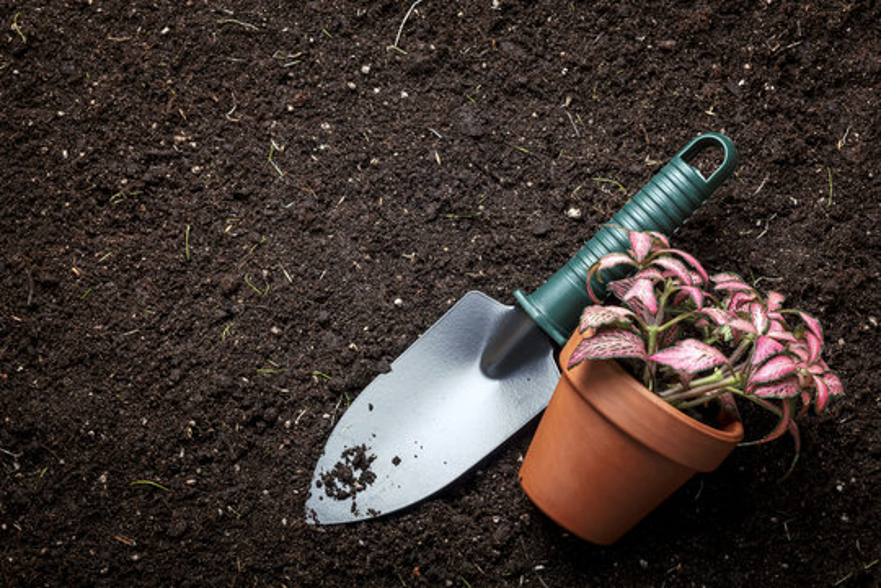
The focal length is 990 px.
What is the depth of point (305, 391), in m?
0.571
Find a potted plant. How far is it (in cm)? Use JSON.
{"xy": [664, 386], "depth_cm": 49.3}
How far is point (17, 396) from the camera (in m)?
0.574
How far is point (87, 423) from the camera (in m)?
0.570
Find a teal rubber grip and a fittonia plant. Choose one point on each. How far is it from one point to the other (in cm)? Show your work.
Teal rubber grip: at (632, 216), depth ≈ 51.1 cm
Fittonia plant: at (707, 337), depth ≈ 47.3 cm
Gap across the image ≈ 6.7 cm
Depth gap = 51.1 - 47.3 = 3.8 cm
Straight-line distance = sqrt(gap across the image^2 + depth gap^2) = sqrt(6.7^2 + 3.8^2) = 7.7 cm
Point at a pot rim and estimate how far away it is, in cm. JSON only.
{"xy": [650, 414], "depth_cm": 46.0}
